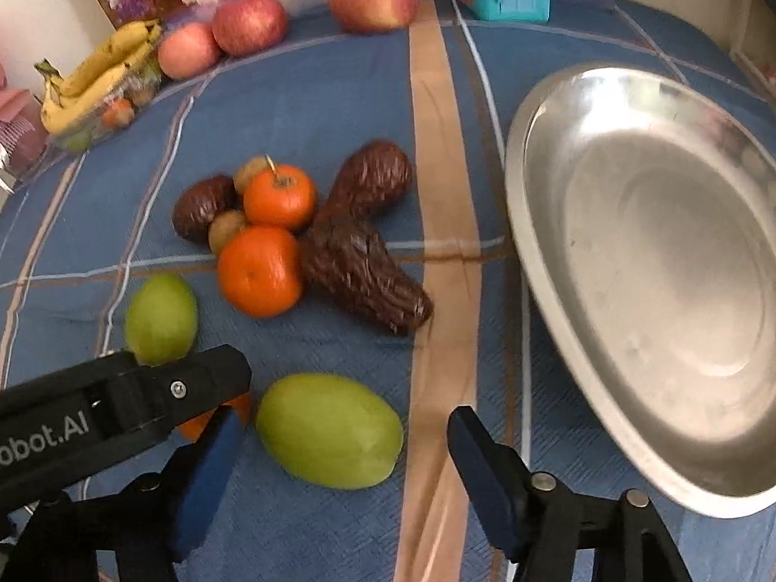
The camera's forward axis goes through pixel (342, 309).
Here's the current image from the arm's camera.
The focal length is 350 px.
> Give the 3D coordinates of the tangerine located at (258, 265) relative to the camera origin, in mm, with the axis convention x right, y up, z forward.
(-33, 21, 135)
